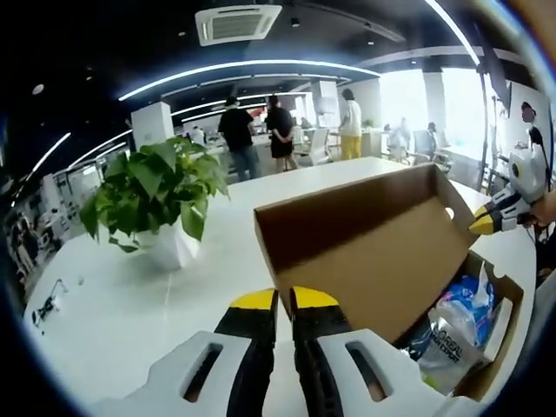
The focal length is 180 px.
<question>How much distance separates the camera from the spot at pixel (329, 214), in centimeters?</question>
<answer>Approximately 16.5 centimeters</answer>
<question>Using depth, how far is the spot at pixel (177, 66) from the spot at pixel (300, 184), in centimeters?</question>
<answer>Approximately 386.9 centimeters</answer>
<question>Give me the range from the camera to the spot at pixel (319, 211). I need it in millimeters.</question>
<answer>Approximately 160 millimeters</answer>
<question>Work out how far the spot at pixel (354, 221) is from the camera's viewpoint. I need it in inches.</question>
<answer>Approximately 7.0 inches</answer>
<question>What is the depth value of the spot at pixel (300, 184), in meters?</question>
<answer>Approximately 0.787 meters</answer>
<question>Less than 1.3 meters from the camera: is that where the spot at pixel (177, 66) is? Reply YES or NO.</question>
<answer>NO</answer>
